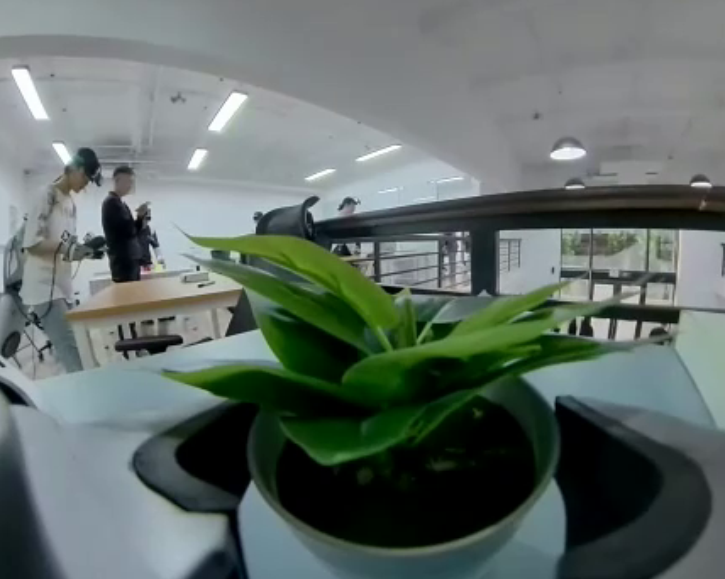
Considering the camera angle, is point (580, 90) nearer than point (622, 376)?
No

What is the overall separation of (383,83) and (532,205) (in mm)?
2707

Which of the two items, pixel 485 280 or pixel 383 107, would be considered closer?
pixel 485 280

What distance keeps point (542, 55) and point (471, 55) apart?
100.6cm

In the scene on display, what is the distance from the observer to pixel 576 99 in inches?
104.71

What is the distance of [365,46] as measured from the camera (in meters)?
1.907

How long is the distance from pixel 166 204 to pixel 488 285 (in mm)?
7407

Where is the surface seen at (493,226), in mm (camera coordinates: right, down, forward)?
(279, -136, 489)

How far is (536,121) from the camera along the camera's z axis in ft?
11.780

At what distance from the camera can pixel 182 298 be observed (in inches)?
39.97

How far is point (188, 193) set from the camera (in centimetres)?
571.5

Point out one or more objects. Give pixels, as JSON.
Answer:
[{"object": "white pot", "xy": [398, 525]}]

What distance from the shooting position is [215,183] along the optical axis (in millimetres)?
6037

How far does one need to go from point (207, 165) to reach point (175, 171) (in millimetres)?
812

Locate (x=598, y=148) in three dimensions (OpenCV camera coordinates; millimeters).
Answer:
(5138, -3145, 3713)

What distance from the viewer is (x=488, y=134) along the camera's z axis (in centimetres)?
401.7

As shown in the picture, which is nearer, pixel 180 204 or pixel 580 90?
pixel 580 90

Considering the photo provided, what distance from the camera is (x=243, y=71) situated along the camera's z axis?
1.407 metres
